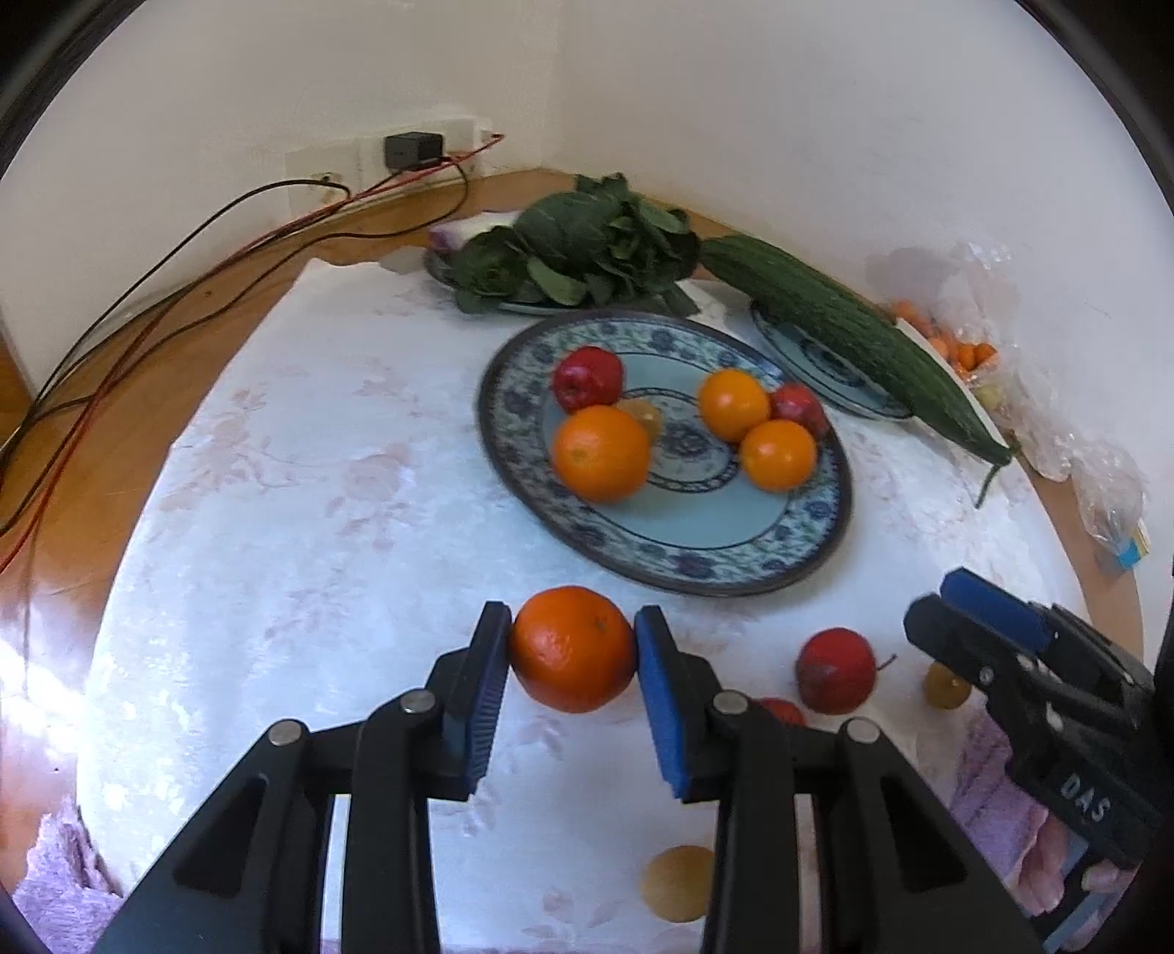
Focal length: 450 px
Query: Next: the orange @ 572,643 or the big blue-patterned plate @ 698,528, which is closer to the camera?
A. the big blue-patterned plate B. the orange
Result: B
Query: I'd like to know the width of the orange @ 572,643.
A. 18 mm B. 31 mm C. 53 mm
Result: B
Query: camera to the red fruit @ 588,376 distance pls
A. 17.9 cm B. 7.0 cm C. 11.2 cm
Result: A
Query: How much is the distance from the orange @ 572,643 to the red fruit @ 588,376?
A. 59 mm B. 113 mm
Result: B
